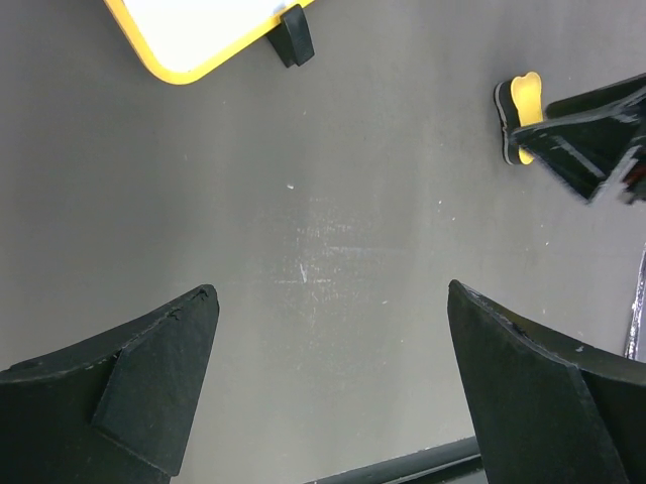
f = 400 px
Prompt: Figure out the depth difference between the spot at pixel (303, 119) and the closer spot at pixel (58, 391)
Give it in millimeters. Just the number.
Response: 195

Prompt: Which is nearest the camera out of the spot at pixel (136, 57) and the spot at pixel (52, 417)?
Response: spot at pixel (52, 417)

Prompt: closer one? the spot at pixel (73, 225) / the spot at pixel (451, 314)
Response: spot at pixel (451, 314)

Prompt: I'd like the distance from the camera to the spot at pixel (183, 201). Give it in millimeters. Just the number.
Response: 234

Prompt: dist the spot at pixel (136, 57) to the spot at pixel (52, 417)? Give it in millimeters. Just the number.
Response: 206

